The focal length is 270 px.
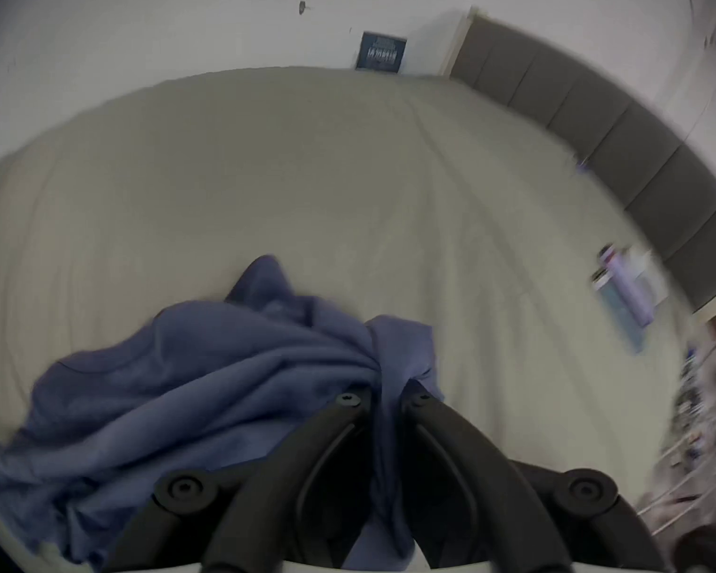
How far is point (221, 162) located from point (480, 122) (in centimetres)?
42.8

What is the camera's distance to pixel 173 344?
0.413 ft

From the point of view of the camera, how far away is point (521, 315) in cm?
19.9

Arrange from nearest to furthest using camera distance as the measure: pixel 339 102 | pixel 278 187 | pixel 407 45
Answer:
1. pixel 278 187
2. pixel 339 102
3. pixel 407 45

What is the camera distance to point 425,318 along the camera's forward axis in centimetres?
19.3

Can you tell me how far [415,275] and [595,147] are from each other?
0.65 meters

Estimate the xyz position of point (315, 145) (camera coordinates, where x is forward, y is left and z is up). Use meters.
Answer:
(0.296, 0.055, 0.171)

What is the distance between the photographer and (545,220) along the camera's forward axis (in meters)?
0.27

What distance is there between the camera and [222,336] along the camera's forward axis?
12.8 centimetres

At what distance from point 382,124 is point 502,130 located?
242 mm

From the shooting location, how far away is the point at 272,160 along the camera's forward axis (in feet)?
0.90

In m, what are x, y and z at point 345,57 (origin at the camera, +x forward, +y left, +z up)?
(0.651, 0.062, 0.731)

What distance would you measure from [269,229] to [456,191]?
0.668 feet

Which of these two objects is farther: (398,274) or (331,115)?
(331,115)

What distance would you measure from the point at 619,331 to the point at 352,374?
298 mm

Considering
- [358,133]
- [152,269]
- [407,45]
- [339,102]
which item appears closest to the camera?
[152,269]

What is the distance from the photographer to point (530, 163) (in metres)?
0.34

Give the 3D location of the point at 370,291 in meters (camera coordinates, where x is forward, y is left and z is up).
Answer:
(0.200, -0.009, -0.004)

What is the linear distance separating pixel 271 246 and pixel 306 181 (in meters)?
0.09

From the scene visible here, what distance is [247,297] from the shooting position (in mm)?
161

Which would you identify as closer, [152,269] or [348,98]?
[152,269]

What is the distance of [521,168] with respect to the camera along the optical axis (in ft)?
1.06

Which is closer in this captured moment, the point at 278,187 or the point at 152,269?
the point at 152,269
